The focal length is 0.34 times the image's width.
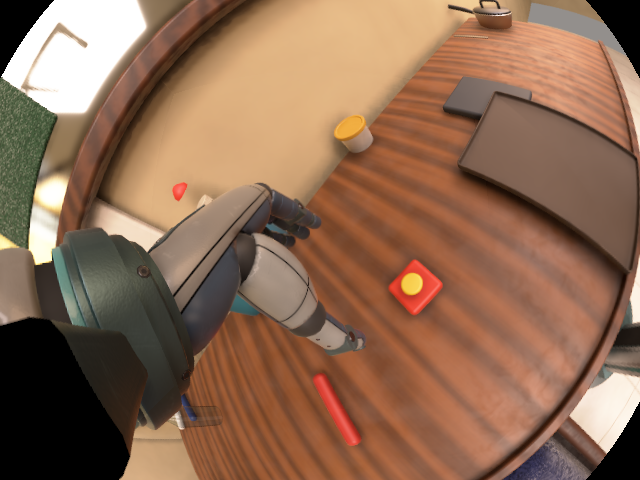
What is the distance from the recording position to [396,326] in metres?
0.263

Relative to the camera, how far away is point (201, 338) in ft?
0.184

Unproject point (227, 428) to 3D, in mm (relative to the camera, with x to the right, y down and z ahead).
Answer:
(-226, 461, 351)

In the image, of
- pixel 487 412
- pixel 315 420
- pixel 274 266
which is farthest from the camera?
pixel 315 420

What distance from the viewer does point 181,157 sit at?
310 mm

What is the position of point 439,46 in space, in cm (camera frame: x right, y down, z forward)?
(42.2, -68.3, 45.7)

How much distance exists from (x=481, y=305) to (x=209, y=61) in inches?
21.52

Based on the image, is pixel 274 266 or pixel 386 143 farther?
pixel 386 143

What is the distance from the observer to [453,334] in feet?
0.700

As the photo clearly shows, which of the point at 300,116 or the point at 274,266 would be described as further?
the point at 300,116

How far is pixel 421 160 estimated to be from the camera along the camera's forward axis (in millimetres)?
335

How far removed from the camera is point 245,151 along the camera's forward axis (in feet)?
1.228

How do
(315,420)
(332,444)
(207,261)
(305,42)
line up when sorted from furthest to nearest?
1. (305,42)
2. (315,420)
3. (332,444)
4. (207,261)

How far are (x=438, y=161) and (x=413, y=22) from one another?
0.530 meters

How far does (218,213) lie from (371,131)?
1.506 feet

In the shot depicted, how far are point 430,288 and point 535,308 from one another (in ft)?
0.486

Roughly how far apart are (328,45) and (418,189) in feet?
1.187

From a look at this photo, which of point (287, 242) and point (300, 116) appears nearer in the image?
point (287, 242)

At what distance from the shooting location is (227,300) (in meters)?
0.065

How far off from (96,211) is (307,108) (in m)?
0.459

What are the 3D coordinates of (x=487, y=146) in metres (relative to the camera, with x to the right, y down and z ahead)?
(0.261, -0.146, 0.243)

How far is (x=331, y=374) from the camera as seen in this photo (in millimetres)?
286

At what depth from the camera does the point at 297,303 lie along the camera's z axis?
0.294 ft
